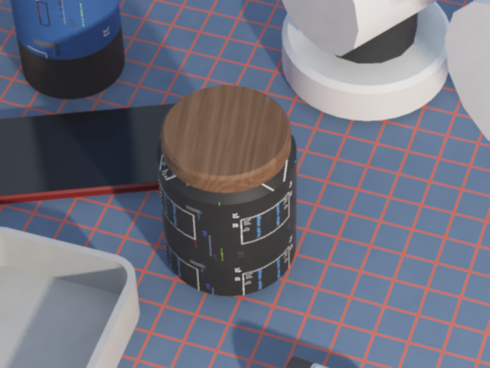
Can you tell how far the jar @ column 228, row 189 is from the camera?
98 centimeters

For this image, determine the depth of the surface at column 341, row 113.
115 centimeters

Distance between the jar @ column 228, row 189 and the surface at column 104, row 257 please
11 centimeters

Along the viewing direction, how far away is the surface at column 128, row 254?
108 centimeters

